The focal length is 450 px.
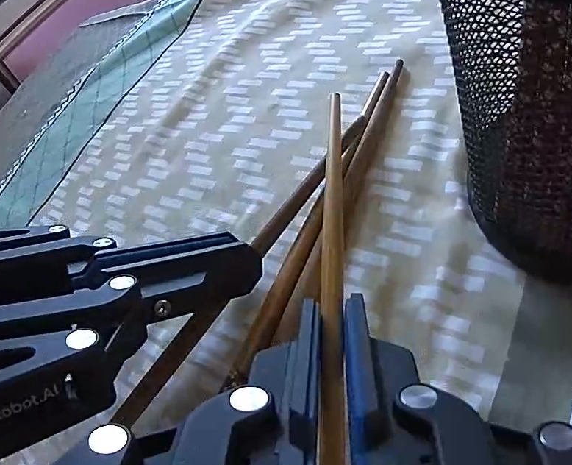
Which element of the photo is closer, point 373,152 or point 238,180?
point 373,152

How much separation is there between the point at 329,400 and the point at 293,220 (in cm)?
8.5

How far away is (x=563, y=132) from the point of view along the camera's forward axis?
0.262ft

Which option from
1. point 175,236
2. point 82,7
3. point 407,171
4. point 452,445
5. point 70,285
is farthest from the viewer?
point 82,7

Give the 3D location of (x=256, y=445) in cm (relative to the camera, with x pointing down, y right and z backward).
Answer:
(3.9, -0.6, -7.6)

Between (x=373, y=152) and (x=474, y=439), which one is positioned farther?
(x=373, y=152)

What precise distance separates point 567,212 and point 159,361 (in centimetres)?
13.7

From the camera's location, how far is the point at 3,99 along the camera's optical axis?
549mm

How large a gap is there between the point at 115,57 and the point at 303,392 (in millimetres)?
362

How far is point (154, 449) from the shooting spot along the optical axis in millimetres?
79

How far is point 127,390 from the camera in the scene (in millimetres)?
161

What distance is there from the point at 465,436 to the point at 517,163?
0.07 meters

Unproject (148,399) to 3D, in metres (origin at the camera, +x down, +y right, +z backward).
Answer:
(0.060, -0.050, -0.149)

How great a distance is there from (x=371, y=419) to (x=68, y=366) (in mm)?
64

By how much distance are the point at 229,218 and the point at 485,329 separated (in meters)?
0.11

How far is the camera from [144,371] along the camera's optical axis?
16.4cm

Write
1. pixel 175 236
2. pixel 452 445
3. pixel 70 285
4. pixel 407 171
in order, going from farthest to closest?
1. pixel 175 236
2. pixel 407 171
3. pixel 70 285
4. pixel 452 445

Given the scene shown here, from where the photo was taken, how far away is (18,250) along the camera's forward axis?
0.442ft

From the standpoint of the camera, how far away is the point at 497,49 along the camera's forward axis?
78mm

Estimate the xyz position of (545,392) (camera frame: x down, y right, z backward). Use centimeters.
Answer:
(4.5, 6.9, -10.3)

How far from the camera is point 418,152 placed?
0.17 metres

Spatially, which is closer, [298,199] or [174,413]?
[174,413]

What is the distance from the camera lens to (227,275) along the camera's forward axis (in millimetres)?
146
